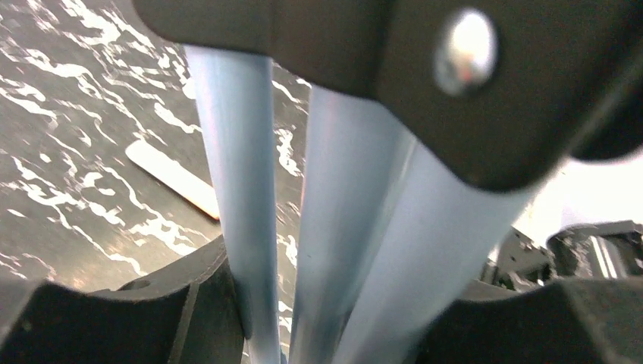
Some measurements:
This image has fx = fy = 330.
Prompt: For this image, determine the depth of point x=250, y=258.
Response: 82 mm

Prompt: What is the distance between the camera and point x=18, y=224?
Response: 277 mm

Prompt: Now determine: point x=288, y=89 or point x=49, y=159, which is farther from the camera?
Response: point x=288, y=89

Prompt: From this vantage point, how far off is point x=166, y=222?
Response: 315 mm

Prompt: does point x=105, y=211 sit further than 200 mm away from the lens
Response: yes

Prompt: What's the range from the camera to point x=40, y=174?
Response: 303 mm

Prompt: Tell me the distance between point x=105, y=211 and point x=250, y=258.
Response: 286 mm

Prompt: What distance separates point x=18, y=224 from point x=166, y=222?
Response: 116 mm

